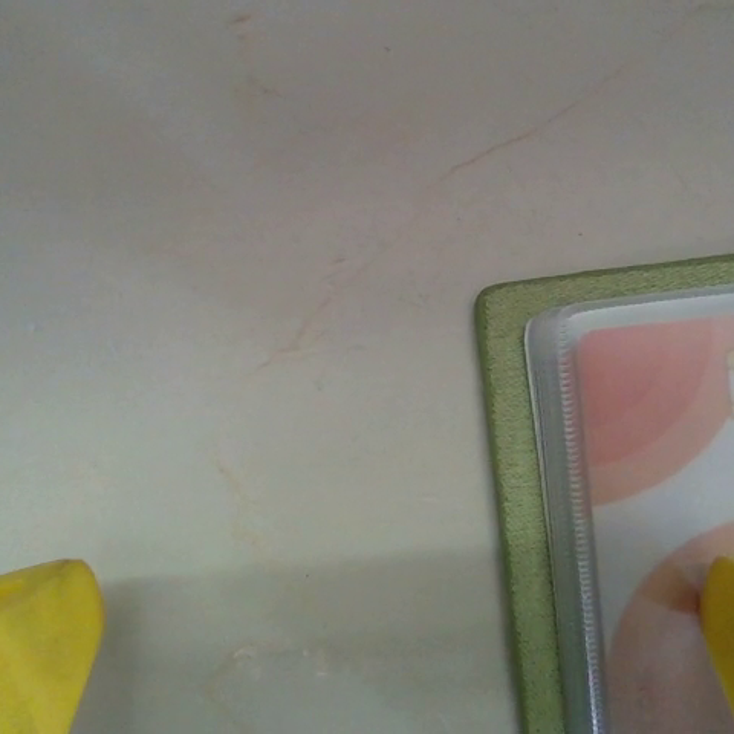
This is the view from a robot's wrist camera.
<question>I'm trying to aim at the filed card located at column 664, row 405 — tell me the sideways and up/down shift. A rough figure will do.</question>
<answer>right 41mm / up 26mm</answer>
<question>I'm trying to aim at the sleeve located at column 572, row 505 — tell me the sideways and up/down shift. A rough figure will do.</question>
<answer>right 28mm / up 11mm</answer>
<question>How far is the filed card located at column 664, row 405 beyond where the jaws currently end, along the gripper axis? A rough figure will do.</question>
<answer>13mm</answer>
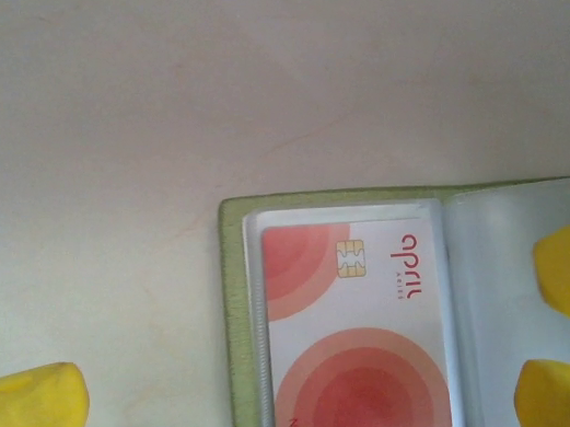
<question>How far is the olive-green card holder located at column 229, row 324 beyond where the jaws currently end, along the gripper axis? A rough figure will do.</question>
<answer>44mm</answer>
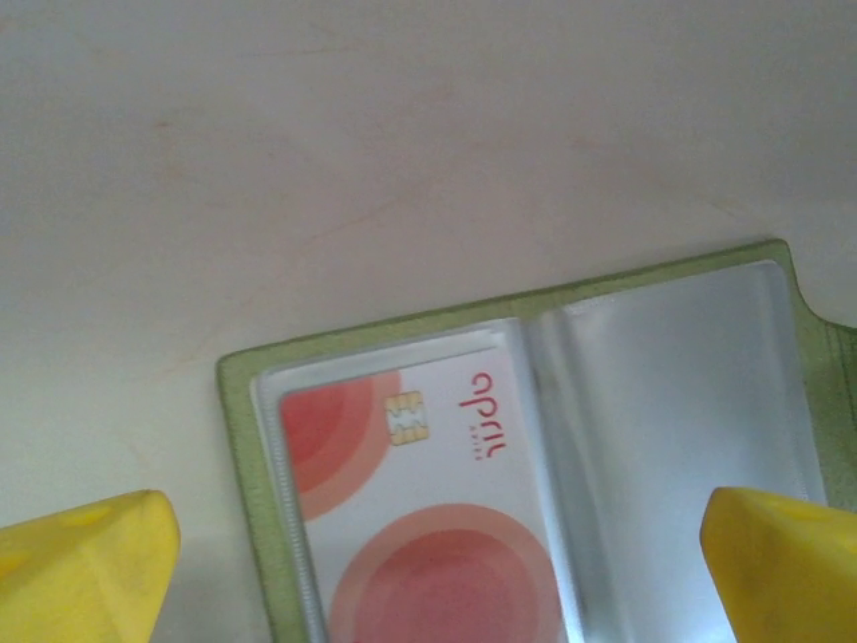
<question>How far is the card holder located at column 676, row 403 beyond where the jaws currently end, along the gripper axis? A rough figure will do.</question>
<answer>52mm</answer>
